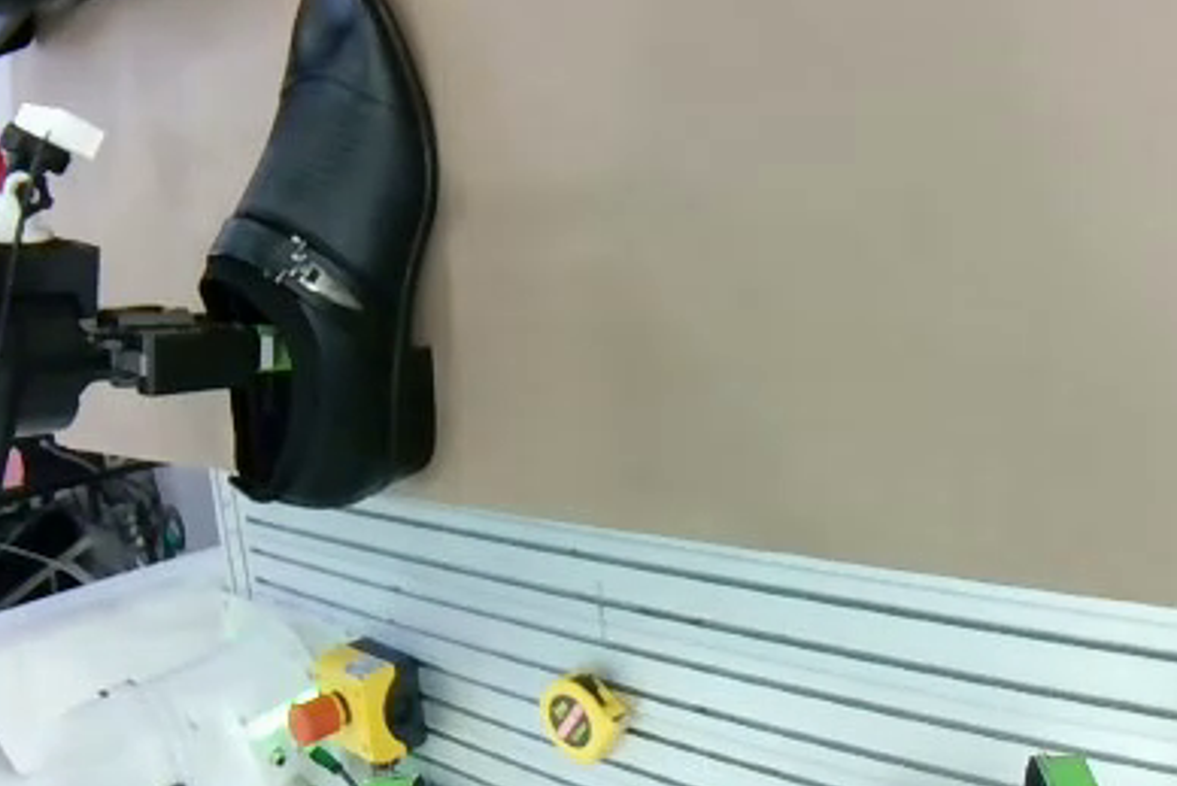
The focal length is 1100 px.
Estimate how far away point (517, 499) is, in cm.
53.8
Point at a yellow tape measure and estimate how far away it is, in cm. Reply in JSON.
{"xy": [583, 714], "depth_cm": 72.6}
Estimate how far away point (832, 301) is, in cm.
40.7
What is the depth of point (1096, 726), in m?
0.522
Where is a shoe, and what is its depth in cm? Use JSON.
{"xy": [317, 259], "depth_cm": 49.0}
